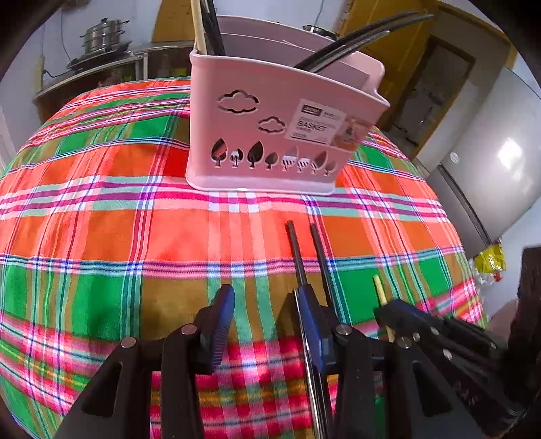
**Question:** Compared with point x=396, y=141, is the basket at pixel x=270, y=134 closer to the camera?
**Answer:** yep

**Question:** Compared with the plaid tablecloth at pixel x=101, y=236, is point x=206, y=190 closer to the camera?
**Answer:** nope

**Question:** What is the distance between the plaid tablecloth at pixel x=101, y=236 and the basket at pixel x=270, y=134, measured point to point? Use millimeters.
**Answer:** ~146mm

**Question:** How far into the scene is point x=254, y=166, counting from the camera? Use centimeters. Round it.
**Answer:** Depth: 16cm.

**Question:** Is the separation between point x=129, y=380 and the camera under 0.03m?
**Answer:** nope

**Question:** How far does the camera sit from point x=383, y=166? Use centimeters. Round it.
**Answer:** The depth is 26cm.

